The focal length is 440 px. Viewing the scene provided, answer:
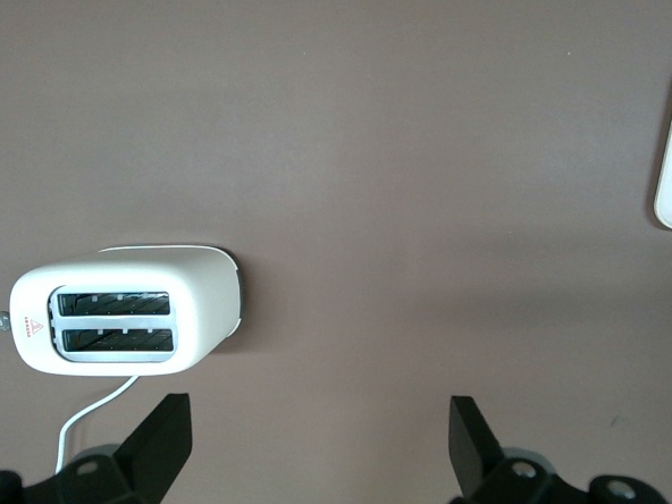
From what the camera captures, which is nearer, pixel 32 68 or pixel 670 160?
pixel 670 160

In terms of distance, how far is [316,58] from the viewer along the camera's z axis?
1.941 ft

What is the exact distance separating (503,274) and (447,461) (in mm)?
291

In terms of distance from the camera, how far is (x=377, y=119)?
1.950 ft

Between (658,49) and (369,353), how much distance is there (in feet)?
1.82

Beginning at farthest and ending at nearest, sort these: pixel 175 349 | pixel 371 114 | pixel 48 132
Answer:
pixel 48 132 > pixel 371 114 > pixel 175 349

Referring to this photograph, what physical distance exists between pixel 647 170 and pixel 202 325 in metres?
0.60

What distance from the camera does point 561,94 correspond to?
0.57 metres

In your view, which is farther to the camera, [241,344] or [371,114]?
[241,344]

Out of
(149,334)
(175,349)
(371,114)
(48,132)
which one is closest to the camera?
(175,349)

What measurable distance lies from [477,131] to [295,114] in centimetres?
24.6

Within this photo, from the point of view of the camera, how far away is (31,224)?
2.152 ft

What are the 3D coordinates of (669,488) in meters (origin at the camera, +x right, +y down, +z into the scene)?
(0.484, 0.344, 0.619)

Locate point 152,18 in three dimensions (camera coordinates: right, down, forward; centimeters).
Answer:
(-25.0, -31.8, 60.4)

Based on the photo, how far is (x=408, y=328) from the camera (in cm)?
62.5

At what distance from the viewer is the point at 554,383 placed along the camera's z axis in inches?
24.25

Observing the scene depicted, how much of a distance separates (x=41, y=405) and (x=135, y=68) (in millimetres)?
533

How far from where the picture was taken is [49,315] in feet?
1.65

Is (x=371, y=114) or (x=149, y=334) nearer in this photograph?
(x=149, y=334)

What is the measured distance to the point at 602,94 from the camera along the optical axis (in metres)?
0.56

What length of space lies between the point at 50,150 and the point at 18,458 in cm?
48.8

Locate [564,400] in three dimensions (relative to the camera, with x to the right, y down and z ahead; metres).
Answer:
(0.329, 0.213, 0.618)

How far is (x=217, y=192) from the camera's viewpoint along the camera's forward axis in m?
0.63
